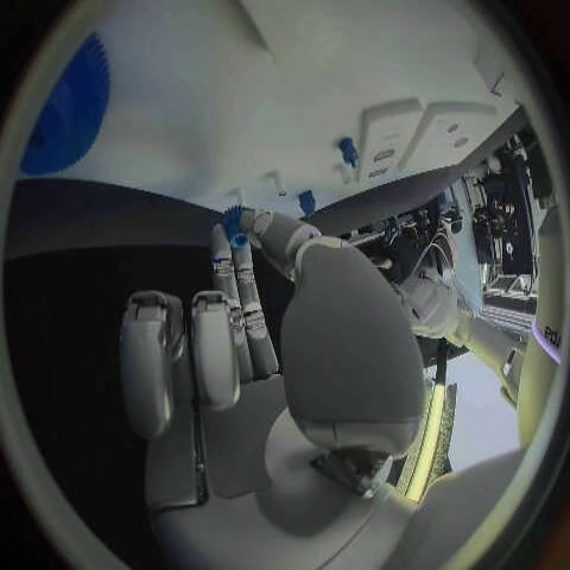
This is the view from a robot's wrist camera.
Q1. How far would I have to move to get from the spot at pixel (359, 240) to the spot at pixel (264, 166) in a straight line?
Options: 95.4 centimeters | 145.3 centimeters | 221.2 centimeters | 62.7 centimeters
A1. 145.3 centimeters

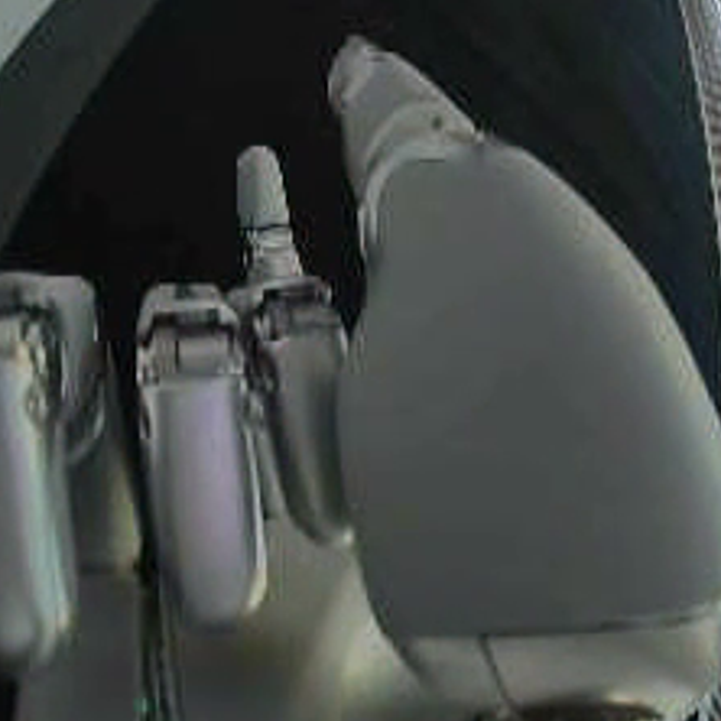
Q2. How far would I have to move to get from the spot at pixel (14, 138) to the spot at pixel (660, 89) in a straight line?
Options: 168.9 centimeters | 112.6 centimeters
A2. 168.9 centimeters

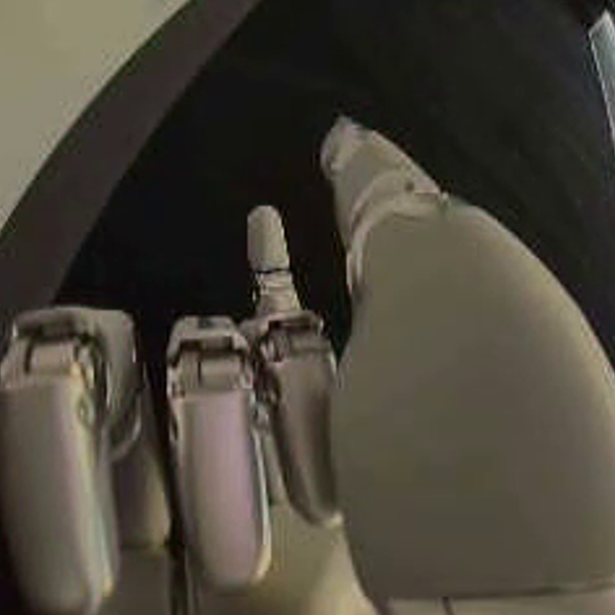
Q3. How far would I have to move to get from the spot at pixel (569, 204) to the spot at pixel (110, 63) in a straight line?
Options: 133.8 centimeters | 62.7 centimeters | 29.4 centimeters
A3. 133.8 centimeters

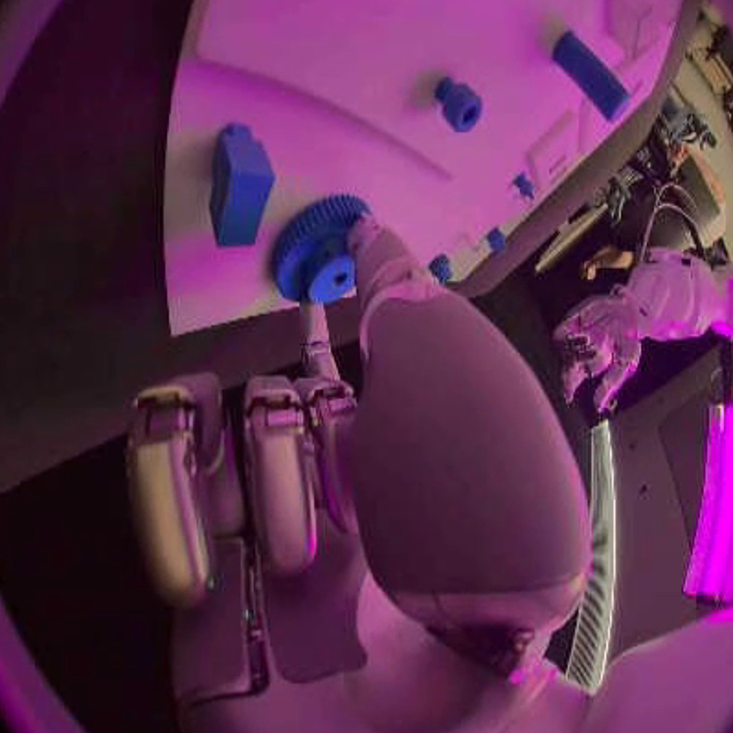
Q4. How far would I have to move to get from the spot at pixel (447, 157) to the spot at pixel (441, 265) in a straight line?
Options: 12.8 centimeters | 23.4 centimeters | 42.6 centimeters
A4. 12.8 centimeters

